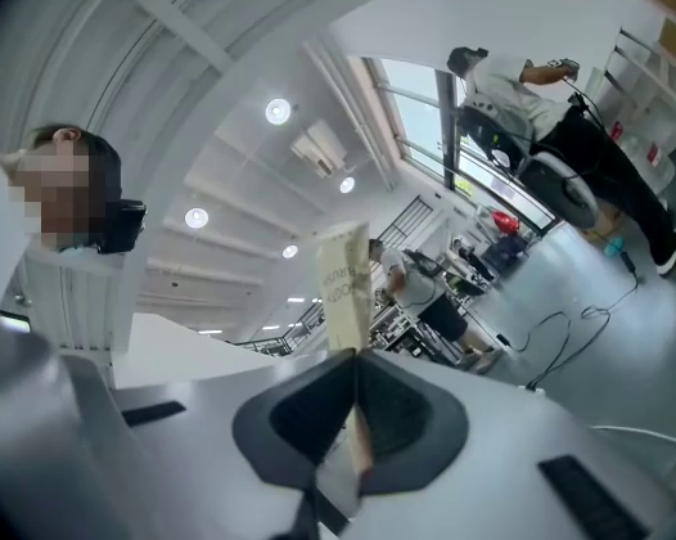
- How far is the ceiling lights at 276,112 from pixel 337,130?
- roughly 2.28 meters
- How far is pixel 495,259 from pixel 235,289?
- roughly 9.83 meters
- How far is pixel 307,125 from pixel 253,322?
- roughly 8.79 meters
- How far is pixel 417,97 from pixel 503,178?
- roughly 2.28 meters
- what is the distance from camera to the ceiling lights at 276,112 minus the distance to pixel 417,97
- roughly 0.63 meters
- How much more depth does pixel 307,125 have than pixel 503,178?
- roughly 1.86 meters
